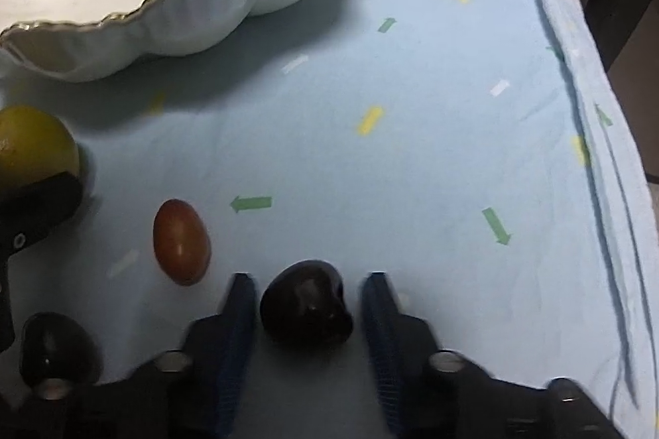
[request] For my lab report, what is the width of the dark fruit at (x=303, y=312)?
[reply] Something like 2.4 cm.
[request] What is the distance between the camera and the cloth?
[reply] 16.3 cm from the camera.
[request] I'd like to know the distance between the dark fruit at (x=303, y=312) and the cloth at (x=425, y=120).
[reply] Roughly 9.5 cm.
